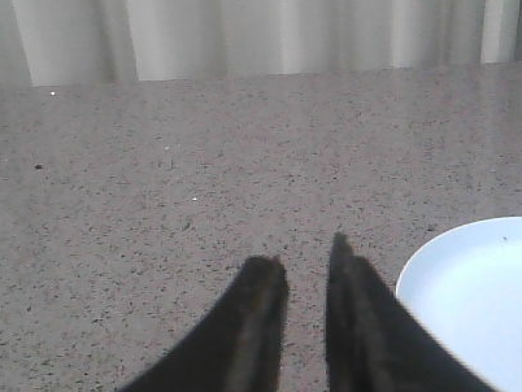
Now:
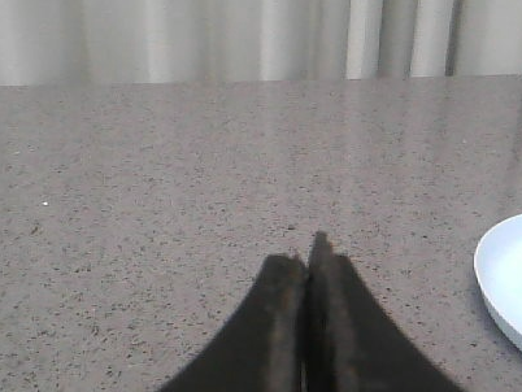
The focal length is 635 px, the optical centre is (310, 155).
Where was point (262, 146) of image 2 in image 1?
[398, 140]
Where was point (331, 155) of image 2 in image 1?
[470, 149]
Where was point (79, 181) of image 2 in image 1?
[225, 178]
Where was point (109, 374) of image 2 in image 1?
hidden
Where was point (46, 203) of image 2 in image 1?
[196, 200]
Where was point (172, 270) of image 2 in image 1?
[316, 271]
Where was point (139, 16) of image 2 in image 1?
[273, 11]
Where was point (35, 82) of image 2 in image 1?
[179, 78]
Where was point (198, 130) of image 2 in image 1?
[332, 124]
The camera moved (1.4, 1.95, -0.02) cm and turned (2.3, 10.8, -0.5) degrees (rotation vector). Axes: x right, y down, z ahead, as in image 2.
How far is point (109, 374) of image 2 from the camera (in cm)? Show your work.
In image 1: hidden, so can't triangulate
Estimated depth ≈ 33.1 cm
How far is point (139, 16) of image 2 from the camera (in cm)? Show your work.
In image 1: (273, 11)
Lens distortion: small
With the camera's turn undone = (273, 11) rotated by (-2.3, -10.8, 0.5) degrees = (152, 33)
Shift in y = 33 - 16 = 17 px
Pixels from centre = 33 - 155 = -122 px
Depth = (focal length × move down - pixels from centre × move ahead) / shift = (635 × 1.95 - (-122) × (-0.02)) / 17 = (1238.25 - 2.44) / 17 = 1235.81 / 17 = 72.7 cm
